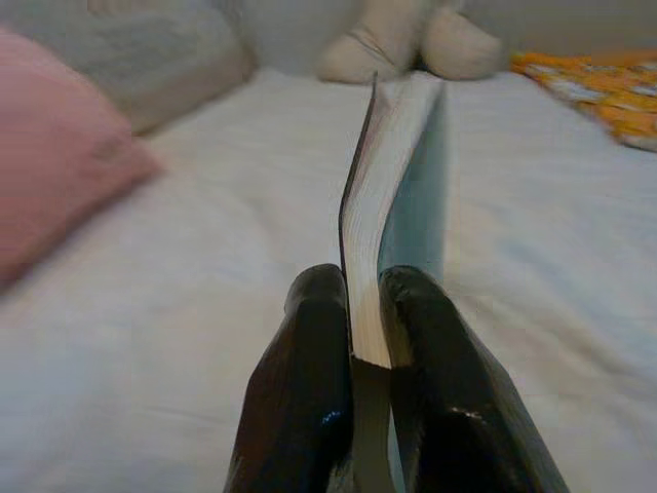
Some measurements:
Question: Camera-to-thin book seen at column 395, row 185 range (millimetres)?
Answer: around 109 millimeters

Question: Find out if the point at column 612, row 118 is farther than 300 millimeters from the camera
Yes or no?
Answer: yes

Question: Give me the depth of the point at column 29, row 147. I need it in millimetres.
Answer: around 395 millimeters

Question: Of the two, the point at column 542, row 258 and the point at column 547, row 214, which one is farther back?
Answer: the point at column 547, row 214

